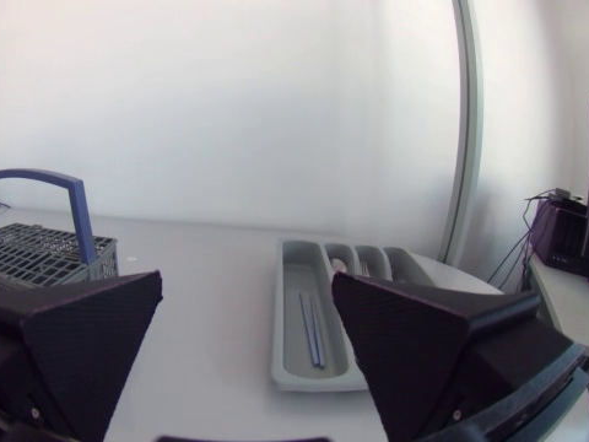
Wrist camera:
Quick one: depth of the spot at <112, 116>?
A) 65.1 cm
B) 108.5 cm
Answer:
A
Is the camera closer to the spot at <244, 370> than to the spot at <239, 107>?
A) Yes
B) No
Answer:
A
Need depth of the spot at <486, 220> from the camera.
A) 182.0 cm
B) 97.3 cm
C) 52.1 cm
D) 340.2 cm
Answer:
B
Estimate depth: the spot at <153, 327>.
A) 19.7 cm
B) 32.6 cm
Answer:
B
